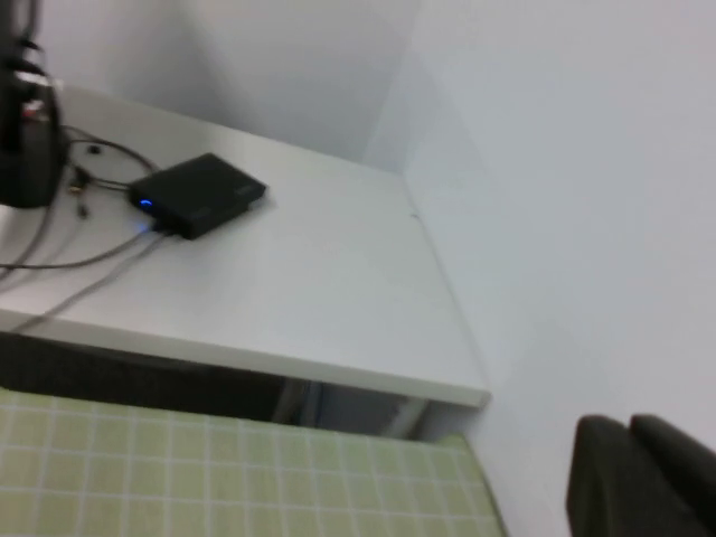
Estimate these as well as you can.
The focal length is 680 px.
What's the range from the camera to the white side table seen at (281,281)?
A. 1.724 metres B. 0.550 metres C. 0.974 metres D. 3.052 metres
C. 0.974 metres
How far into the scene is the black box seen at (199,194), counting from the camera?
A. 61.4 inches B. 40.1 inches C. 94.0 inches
B. 40.1 inches
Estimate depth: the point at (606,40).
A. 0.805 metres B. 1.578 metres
A. 0.805 metres
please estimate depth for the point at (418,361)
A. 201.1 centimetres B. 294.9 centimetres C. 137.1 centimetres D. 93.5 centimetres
D. 93.5 centimetres
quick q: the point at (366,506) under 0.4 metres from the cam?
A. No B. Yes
A. No
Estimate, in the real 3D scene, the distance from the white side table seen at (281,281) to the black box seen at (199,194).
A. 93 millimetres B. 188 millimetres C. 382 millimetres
B. 188 millimetres
